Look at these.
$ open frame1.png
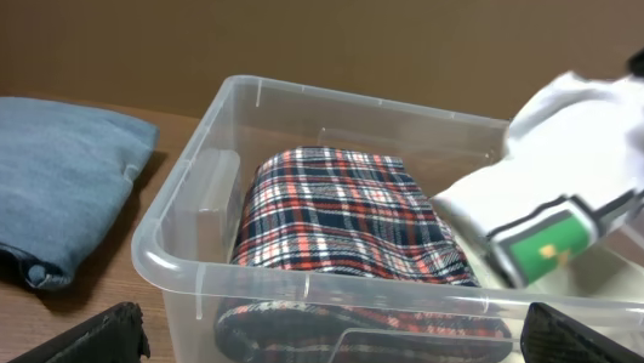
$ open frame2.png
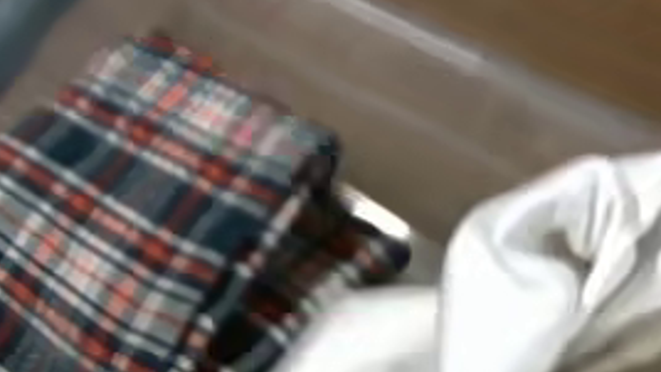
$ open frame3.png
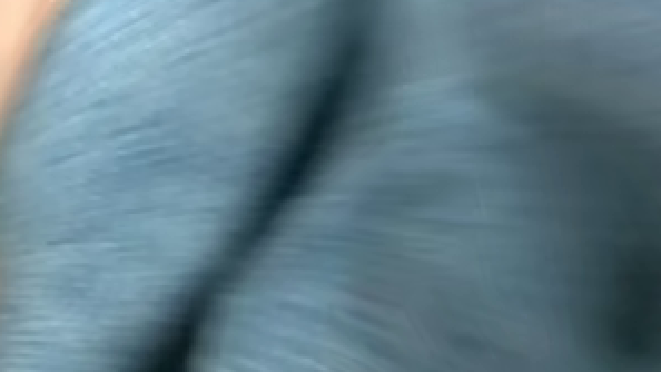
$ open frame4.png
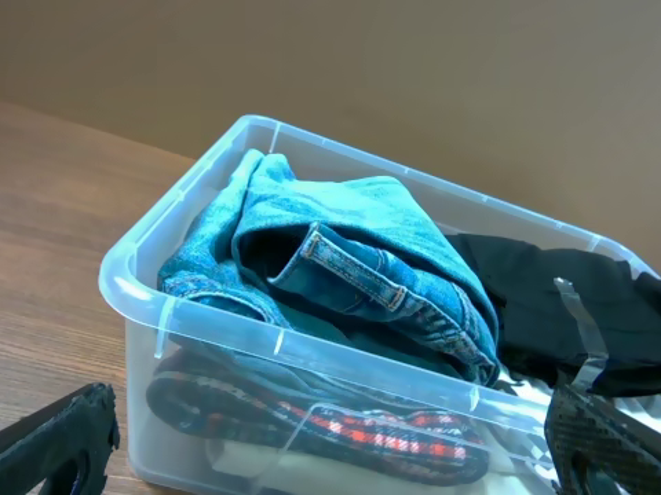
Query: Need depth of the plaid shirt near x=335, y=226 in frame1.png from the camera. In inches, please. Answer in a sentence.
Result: The camera depth at the plaid shirt near x=335, y=226 in frame1.png is 10.8 inches.
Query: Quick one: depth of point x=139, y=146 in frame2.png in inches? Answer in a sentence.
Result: Point x=139, y=146 in frame2.png lies at roughly 12.3 inches from the camera.
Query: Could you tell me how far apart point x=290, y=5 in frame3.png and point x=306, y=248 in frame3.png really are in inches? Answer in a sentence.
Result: The segment joining point x=290, y=5 in frame3.png and point x=306, y=248 in frame3.png has a length of 2.1 inches.
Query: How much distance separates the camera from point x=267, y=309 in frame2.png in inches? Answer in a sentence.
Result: Point x=267, y=309 in frame2.png appears at a camera distance of 11.1 inches.
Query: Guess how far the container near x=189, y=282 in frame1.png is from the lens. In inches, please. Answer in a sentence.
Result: The distance from the camera to the container near x=189, y=282 in frame1.png is 6.3 inches.
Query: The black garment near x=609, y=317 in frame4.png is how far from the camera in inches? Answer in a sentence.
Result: The z-distance from the camera to the black garment near x=609, y=317 in frame4.png is 11.7 inches.
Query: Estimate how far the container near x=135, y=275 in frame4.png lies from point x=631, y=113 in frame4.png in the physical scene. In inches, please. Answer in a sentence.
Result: The container near x=135, y=275 in frame4.png lies at a distance from point x=631, y=113 in frame4.png of about 24.6 inches.
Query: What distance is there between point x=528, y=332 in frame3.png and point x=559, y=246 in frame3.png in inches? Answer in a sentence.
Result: Point x=559, y=246 in frame3.png lies at a distance from point x=528, y=332 in frame3.png of about 0.8 inches.
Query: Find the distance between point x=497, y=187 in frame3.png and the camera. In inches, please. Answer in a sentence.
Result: The distance between the lens and point x=497, y=187 in frame3.png is 6.8 inches.
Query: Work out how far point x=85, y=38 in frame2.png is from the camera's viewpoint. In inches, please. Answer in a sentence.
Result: Point x=85, y=38 in frame2.png lies at roughly 15.2 inches from the camera.
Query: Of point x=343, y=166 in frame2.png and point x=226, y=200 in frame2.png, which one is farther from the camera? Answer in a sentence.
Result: Of point x=226, y=200 in frame2.png and point x=343, y=166 in frame2.png, the one with the larger depth is point x=343, y=166 in frame2.png.
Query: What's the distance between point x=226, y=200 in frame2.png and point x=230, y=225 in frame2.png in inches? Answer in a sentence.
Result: The segment joining point x=226, y=200 in frame2.png and point x=230, y=225 in frame2.png has a length of 0.4 inches.
